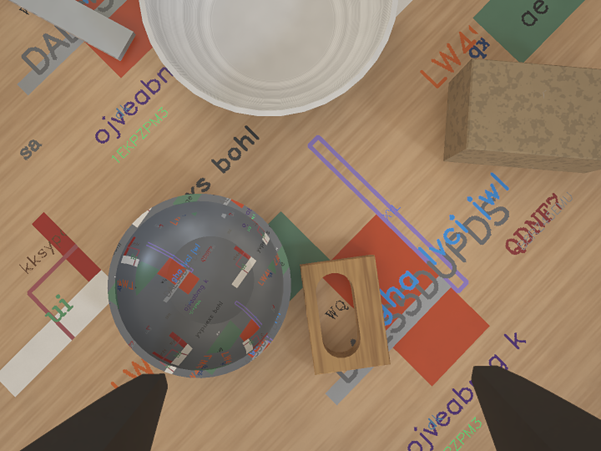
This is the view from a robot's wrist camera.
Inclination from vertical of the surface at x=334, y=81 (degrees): 41°
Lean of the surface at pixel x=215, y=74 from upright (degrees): 52°
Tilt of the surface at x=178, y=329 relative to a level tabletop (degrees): 35°
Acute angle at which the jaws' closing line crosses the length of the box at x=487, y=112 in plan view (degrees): 7°
